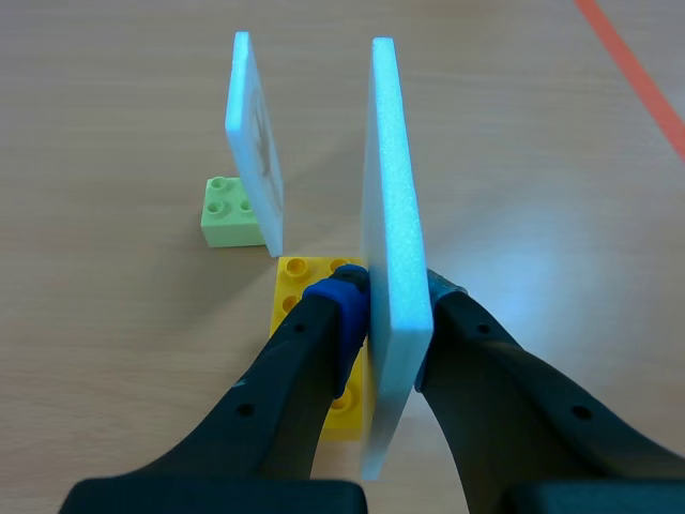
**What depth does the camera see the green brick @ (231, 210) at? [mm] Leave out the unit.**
197

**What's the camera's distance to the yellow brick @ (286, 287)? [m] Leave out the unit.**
0.176

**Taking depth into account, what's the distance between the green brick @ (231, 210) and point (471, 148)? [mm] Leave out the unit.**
153

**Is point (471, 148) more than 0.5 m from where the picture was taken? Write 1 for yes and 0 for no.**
0

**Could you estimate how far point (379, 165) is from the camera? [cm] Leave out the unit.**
9.8

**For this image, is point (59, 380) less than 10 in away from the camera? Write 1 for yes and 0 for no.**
1

